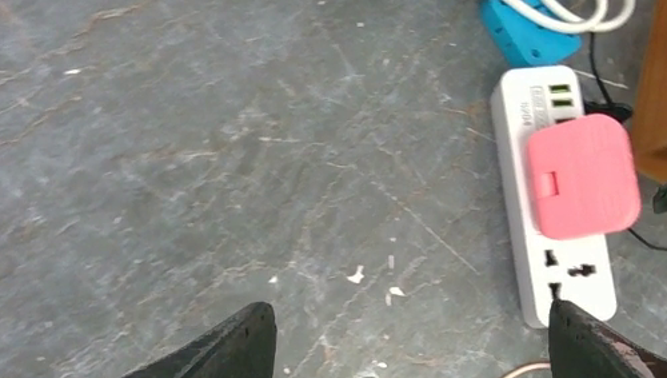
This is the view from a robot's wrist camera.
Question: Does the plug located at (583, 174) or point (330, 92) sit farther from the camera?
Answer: point (330, 92)

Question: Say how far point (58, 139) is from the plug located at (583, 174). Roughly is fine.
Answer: 11 in

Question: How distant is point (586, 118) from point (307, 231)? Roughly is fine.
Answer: 7 in

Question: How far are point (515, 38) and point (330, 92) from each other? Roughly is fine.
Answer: 5 in

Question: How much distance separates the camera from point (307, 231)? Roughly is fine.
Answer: 13 in

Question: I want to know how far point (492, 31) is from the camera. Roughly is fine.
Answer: 15 in

